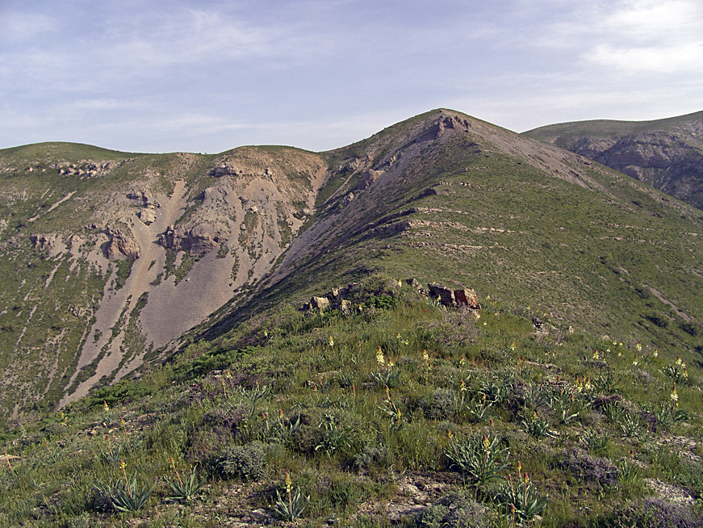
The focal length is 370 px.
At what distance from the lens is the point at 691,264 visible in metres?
44.8

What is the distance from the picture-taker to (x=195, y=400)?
7.76 m

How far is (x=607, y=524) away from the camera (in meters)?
3.84

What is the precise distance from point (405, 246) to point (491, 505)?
3114cm

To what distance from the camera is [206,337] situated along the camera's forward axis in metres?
48.2

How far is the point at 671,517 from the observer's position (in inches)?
147

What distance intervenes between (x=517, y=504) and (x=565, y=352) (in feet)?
20.4

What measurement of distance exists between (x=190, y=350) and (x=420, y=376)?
15857 millimetres

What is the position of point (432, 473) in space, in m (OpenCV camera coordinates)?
(1.05, 2.71, 4.81)

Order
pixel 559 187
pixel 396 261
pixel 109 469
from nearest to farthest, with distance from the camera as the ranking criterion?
pixel 109 469 → pixel 396 261 → pixel 559 187

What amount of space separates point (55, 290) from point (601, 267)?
9167 centimetres

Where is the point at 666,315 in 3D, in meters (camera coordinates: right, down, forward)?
(30.19, 4.91, 35.62)

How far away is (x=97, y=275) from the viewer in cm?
7812

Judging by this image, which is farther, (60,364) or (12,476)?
(60,364)

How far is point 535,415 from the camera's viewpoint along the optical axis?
565cm

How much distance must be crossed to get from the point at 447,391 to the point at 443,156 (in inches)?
2955

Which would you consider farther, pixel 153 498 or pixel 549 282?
pixel 549 282

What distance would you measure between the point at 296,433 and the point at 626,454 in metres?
4.68

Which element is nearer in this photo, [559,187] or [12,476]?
[12,476]

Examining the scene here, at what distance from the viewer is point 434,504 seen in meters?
4.13

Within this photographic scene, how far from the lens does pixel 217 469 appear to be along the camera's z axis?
5062mm

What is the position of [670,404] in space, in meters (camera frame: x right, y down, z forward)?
(5.76, 2.54, 6.71)

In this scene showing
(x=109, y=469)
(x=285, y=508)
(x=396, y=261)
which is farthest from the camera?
(x=396, y=261)
